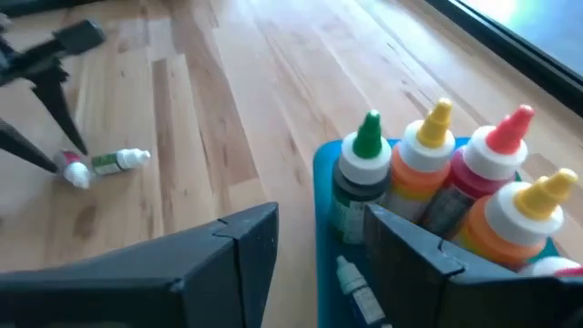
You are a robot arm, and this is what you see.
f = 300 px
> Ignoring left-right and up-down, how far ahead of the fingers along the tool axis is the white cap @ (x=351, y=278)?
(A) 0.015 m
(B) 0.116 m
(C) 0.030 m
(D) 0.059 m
(D)
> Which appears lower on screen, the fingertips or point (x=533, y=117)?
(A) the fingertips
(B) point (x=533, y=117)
(A)
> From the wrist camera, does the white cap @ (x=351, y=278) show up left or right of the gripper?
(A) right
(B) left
(A)
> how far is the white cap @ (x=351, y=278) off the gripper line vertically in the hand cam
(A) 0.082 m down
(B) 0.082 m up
(A)
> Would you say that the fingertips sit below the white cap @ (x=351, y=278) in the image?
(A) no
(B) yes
(A)
